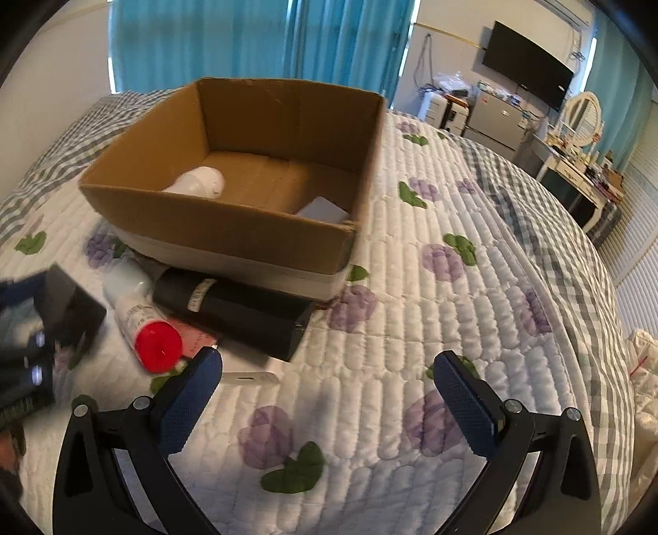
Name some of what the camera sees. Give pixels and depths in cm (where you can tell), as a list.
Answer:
- red cap [159,347]: 13.6 cm
- dressing table [576,173]
- long black case [235,309]: 15.2 cm
- thin white strip [251,377]: 16.1 cm
- pink packet [198,338]: 16.1 cm
- wall TV [527,66]

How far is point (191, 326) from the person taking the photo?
0.165 metres

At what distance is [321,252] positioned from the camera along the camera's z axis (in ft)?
0.421

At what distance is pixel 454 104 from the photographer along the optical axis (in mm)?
1158

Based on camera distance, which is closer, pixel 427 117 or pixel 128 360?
pixel 128 360

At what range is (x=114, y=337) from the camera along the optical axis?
15.7 cm

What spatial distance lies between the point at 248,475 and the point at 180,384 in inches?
4.26

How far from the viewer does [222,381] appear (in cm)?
16.5

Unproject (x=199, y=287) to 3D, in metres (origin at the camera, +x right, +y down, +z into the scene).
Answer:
(-0.093, 0.008, 0.167)

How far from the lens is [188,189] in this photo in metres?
0.205

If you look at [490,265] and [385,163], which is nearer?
[490,265]

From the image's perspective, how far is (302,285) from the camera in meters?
0.162

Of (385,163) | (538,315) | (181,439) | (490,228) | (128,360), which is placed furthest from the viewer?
(385,163)

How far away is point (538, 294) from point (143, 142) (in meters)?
0.362

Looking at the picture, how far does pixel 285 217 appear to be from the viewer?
11.1cm

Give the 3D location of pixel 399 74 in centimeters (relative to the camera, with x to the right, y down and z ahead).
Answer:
(55.1, -155.9, 144.2)

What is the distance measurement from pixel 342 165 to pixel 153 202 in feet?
0.728

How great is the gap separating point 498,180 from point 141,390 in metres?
0.533
